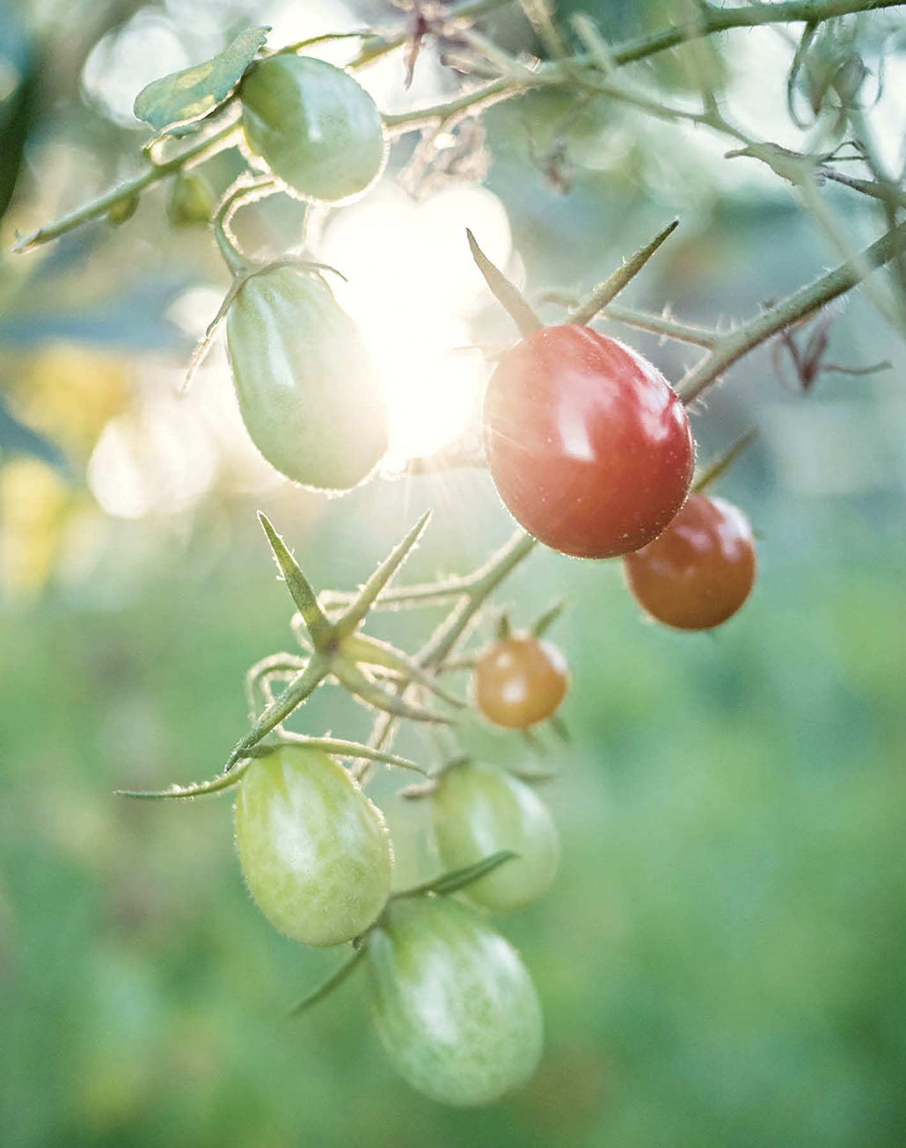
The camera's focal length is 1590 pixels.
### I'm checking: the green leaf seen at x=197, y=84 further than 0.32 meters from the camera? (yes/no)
No.

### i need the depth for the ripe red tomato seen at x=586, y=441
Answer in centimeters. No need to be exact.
Depth: 20 centimeters.

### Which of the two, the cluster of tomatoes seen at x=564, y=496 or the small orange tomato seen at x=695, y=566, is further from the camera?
The small orange tomato, it's more distant.

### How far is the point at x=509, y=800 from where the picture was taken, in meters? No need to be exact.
It's about 0.25 meters away.

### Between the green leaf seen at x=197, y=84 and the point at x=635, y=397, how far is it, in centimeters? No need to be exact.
Straight line: 7 centimeters.

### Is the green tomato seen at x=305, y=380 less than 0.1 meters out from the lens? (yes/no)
No.

